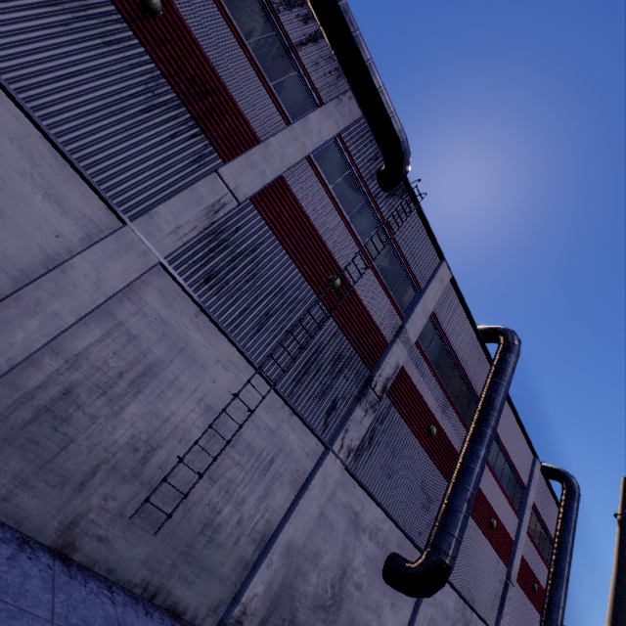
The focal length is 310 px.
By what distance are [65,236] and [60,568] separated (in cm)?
581

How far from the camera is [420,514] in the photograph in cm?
1254

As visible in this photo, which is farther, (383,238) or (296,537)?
(383,238)

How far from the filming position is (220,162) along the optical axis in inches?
316

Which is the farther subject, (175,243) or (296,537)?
(296,537)

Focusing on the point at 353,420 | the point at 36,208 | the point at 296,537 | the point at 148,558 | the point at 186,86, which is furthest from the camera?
the point at 353,420

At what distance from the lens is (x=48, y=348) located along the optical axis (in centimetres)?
571

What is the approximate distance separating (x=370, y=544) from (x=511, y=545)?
12.9 meters

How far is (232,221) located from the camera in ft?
26.7

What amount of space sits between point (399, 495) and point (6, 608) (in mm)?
11097

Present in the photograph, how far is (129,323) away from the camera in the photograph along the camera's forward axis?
258 inches

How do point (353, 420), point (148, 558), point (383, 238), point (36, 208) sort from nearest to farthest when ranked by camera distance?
1. point (36, 208)
2. point (148, 558)
3. point (353, 420)
4. point (383, 238)

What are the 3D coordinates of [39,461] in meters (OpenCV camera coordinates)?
(-4.84, 2.63, 5.55)

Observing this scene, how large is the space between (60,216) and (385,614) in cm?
1523

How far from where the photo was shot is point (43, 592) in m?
4.51

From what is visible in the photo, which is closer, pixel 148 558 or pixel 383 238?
pixel 148 558

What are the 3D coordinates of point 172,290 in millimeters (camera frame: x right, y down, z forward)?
(-3193, -523, 7121)

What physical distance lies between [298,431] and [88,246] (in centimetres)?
685

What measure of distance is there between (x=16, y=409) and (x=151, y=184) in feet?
16.5

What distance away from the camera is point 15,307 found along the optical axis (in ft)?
17.4

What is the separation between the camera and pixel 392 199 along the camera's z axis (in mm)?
12625

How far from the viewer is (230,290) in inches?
315

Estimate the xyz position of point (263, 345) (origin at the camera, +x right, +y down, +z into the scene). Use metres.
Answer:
(-1.34, 0.89, 8.52)
